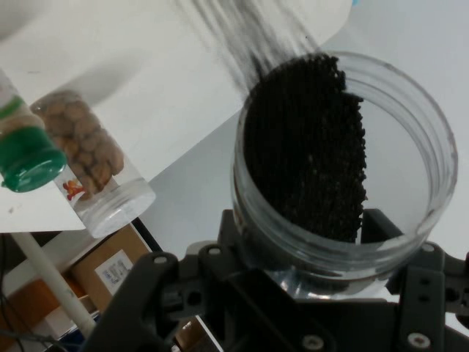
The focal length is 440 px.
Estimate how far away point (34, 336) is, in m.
1.16
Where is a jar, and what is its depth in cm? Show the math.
Position in the image: (106, 191)
Opposite edges: (42, 97), (128, 222)
Span in the image = sqrt((128 - 42)^2 + (222 - 97)^2) = 152 px
Actual span: about 13.1 cm
Distance from the camera = focal length * actual span / span in the image = 440 * 13.1 / 152 = 37.9 cm
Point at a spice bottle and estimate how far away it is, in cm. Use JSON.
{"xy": [31, 160], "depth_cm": 24.9}
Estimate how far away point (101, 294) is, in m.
1.29
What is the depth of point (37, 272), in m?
1.14
